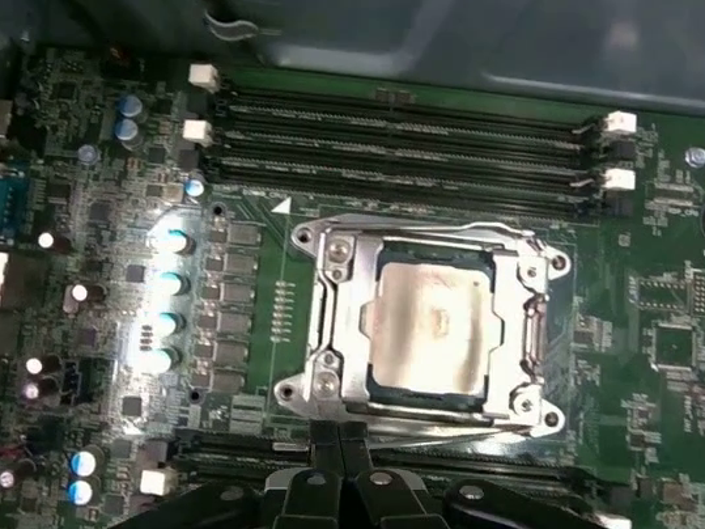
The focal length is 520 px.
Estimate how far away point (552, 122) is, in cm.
19.3
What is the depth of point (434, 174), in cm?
19.1
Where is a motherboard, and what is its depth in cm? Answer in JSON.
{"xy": [241, 254], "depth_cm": 18.5}
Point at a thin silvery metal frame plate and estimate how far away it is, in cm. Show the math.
Pixel: (345, 244)
Endpoints: (310, 320), (544, 334)
Span in the image = sqrt((544 - 310)**2 + (334 - 320)**2) = 234 px
Actual span ~ 8.2 cm
Distance = focal length * actual span / span in the image = 520 * 8.2 / 234 = 18.2 cm
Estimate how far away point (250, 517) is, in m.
0.104
